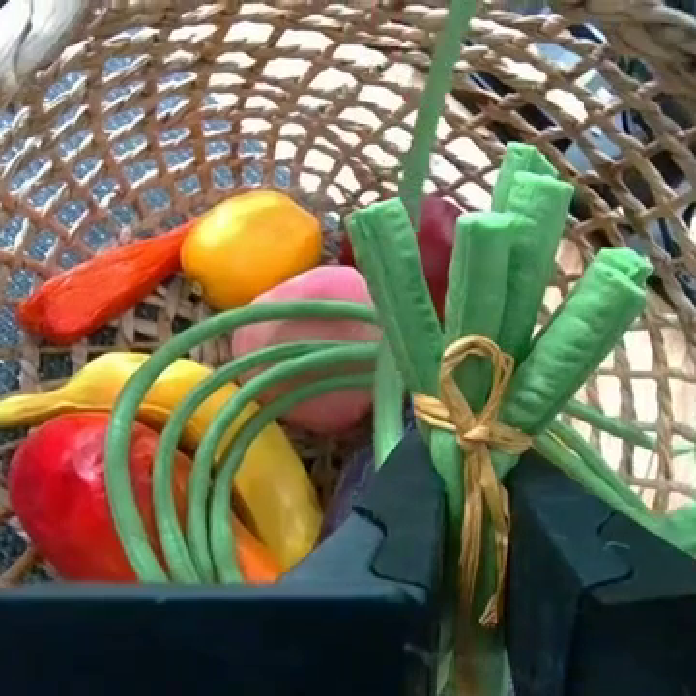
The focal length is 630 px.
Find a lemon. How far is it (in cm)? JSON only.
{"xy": [254, 246], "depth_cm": 29.2}
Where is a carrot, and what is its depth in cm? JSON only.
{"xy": [95, 290], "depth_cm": 27.1}
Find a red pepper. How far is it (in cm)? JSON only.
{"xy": [76, 497], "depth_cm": 20.5}
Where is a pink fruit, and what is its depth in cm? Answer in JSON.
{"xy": [302, 333], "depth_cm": 24.8}
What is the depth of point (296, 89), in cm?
30.6
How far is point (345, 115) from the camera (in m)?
0.33
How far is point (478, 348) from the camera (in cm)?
9.3
